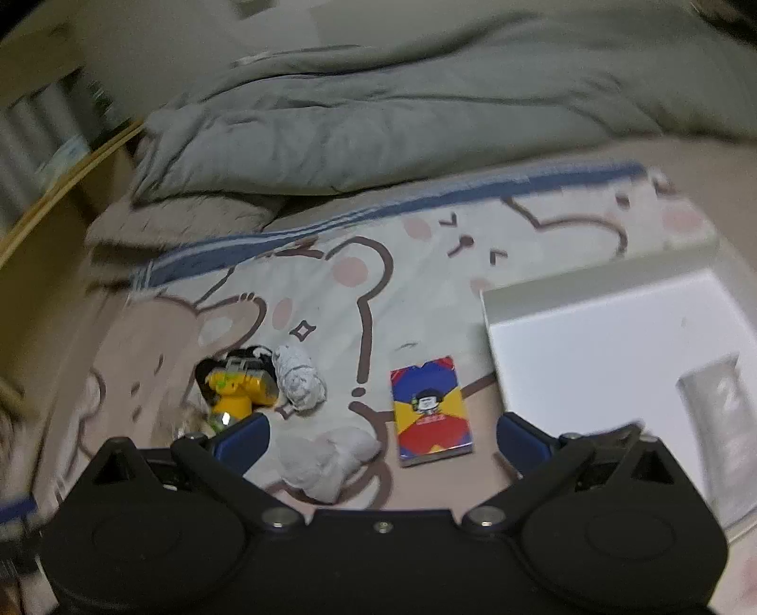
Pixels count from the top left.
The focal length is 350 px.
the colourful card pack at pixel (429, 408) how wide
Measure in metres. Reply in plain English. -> I'd say 0.060 metres.
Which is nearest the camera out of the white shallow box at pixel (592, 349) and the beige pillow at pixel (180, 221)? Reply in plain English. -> Closer: the white shallow box
